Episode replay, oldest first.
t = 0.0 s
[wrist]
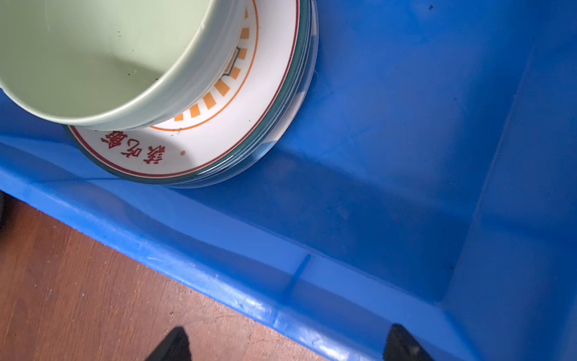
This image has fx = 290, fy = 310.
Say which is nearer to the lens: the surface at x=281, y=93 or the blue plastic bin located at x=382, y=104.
surface at x=281, y=93
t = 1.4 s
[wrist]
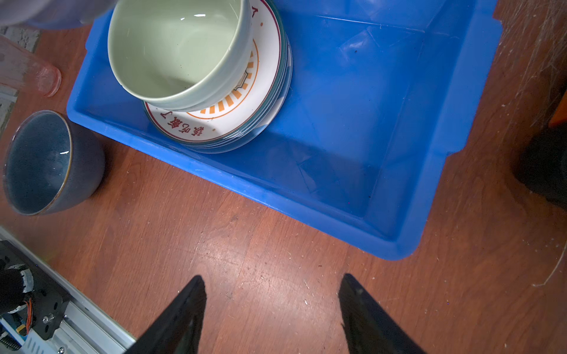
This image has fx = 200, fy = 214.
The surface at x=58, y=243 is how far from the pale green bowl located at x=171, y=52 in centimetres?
36.6
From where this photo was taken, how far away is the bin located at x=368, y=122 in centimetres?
23.0
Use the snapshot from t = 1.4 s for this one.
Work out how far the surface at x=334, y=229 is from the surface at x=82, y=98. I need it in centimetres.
30.0
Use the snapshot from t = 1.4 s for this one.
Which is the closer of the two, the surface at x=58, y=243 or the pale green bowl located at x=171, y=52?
pale green bowl located at x=171, y=52
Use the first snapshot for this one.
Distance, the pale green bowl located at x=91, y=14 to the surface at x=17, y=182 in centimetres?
11.7
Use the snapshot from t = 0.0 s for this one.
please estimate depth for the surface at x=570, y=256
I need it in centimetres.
11.0
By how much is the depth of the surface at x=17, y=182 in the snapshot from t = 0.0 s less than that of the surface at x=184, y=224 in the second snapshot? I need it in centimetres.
12.8
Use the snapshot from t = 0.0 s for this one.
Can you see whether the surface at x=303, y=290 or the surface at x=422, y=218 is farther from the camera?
surface at x=422, y=218
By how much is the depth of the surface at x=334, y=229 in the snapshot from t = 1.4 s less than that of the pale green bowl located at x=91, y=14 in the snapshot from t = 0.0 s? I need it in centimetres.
5.6
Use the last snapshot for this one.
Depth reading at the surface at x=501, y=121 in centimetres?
20.3
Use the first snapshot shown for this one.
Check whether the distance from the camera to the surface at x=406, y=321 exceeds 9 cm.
yes
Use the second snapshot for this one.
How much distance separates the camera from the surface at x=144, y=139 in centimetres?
19.4
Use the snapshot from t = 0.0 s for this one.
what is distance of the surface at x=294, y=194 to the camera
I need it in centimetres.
21.7
